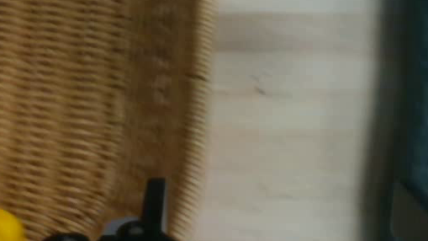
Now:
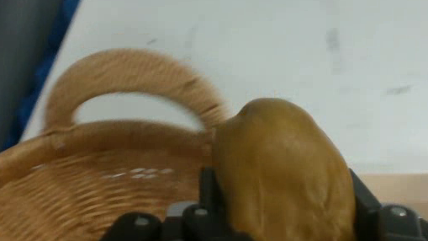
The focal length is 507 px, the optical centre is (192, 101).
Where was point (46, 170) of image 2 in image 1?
out of view
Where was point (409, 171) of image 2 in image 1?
out of view
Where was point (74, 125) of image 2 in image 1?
out of view
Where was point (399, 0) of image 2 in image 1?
out of view
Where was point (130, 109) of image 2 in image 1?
out of view
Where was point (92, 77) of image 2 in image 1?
out of view
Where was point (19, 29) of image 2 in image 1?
out of view
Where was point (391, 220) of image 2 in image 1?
on the gripper
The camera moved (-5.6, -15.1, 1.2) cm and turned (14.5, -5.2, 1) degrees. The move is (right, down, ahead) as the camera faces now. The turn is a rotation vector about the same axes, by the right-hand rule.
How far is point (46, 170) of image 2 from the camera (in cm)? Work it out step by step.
In image 1: out of view, so can't triangulate
Depth ≈ 30.5 cm
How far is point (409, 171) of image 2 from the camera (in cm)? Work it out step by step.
In image 1: out of view, so can't triangulate
Depth ≈ 36.2 cm
